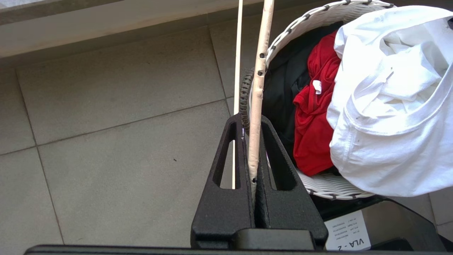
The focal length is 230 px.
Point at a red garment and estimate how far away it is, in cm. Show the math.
Position in the image: (313, 132)
Opposite edges: (309, 175), (320, 41)
Apparent size = sqrt((320 - 309)^2 + (175 - 41)^2) = 134 px
Physical size ≈ 26.0 cm
Distance from the camera = focal length * physical size / apparent size = 230 * 26.0 / 134 = 44.6 cm
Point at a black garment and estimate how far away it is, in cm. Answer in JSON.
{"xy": [287, 78], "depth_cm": 43.3}
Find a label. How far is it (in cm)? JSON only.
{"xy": [348, 238], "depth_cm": 50.9}
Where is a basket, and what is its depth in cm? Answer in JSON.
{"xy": [326, 185], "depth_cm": 45.3}
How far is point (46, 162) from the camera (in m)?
0.69
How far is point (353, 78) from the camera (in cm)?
34.1
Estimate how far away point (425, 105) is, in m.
0.31
